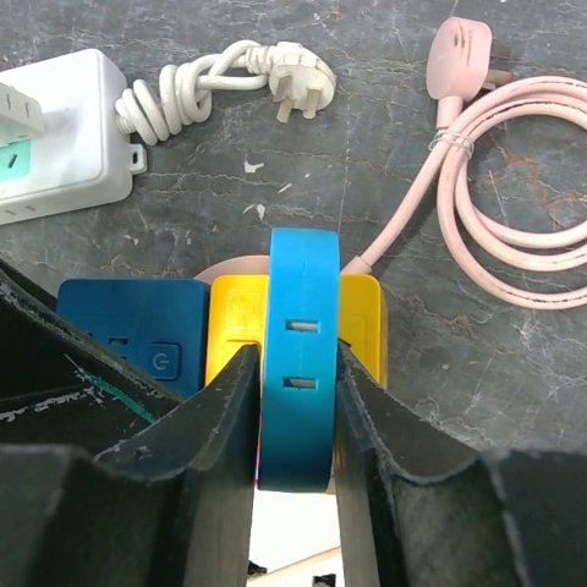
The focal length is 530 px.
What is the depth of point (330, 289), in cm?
12.1
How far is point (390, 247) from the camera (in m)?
0.262
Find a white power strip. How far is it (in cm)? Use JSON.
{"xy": [62, 171], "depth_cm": 27.1}
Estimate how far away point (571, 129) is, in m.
0.252
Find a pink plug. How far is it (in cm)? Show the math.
Location: (459, 72)
Edges: (426, 82), (490, 54)
Span in pixels = sqrt((490 - 426)^2 + (82 - 54)^2) = 70 px
Actual span ≈ 3.3 cm
Distance = focal length * actual span / span in pixels = 530 * 3.3 / 70 = 25.0 cm
